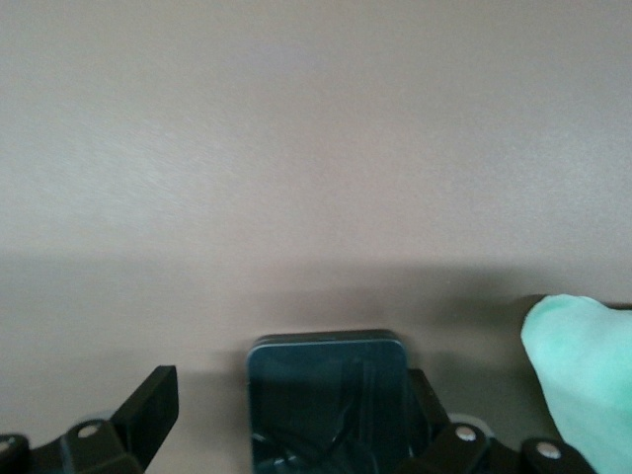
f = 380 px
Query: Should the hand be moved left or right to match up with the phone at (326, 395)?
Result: right
